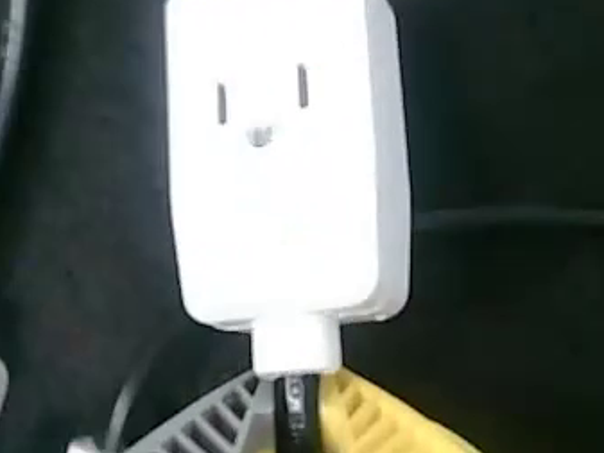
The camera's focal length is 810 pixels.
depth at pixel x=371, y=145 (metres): 0.103
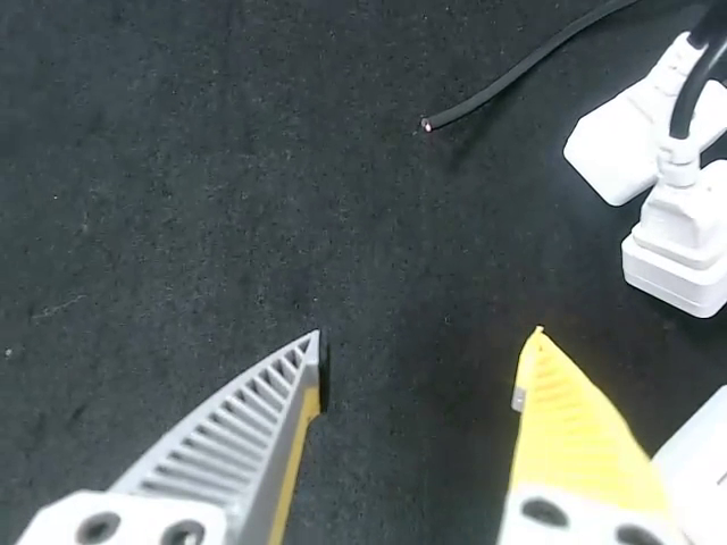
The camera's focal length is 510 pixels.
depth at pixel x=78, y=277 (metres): 0.182
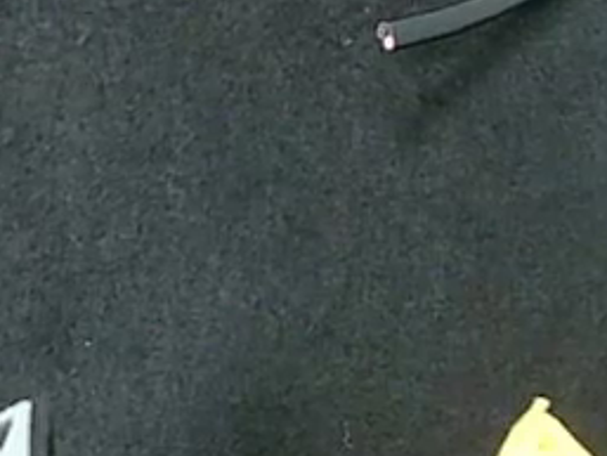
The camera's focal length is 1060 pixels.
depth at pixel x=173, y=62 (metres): 0.188
